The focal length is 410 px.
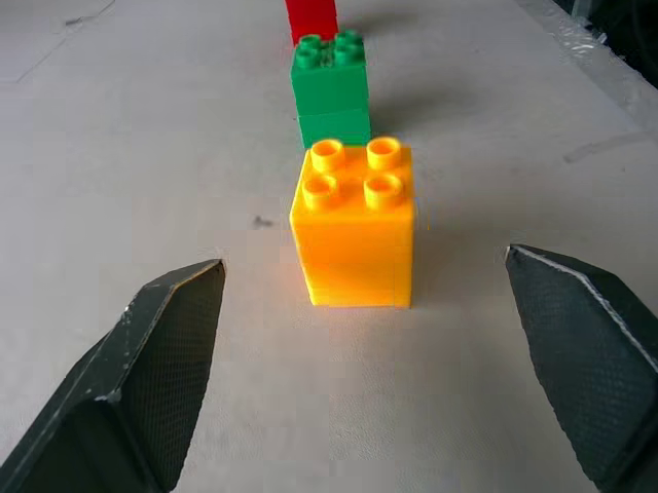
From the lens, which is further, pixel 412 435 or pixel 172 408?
pixel 412 435

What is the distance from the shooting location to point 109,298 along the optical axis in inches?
5.65

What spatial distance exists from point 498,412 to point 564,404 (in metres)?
0.024

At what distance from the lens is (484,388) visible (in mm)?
102

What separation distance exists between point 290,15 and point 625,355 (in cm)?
26.5

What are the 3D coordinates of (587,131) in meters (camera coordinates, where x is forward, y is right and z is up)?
(0.168, 0.108, 0.049)

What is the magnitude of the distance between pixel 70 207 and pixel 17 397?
0.298ft

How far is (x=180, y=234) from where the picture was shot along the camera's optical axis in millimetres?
160

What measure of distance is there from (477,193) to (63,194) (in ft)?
0.610

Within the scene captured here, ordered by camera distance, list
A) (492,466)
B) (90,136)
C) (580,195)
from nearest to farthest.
(492,466) < (580,195) < (90,136)

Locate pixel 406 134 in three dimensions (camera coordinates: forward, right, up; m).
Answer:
(0.185, 0.035, 0.052)

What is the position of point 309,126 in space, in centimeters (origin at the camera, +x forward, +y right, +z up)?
(18.0, -0.9, 5.4)

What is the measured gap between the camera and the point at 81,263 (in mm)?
157

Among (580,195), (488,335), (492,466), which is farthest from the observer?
(580,195)

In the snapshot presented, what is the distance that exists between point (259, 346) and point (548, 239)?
0.324 ft

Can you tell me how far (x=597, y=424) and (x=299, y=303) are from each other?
0.085 metres

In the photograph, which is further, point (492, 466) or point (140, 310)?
point (492, 466)

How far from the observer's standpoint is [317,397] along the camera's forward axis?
11.1 cm

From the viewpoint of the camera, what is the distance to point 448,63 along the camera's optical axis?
0.223 m

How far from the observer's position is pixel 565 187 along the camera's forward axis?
0.486ft

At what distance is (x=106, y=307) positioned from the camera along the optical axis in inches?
5.55

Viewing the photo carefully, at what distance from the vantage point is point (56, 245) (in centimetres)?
16.6

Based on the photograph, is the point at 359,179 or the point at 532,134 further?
the point at 532,134
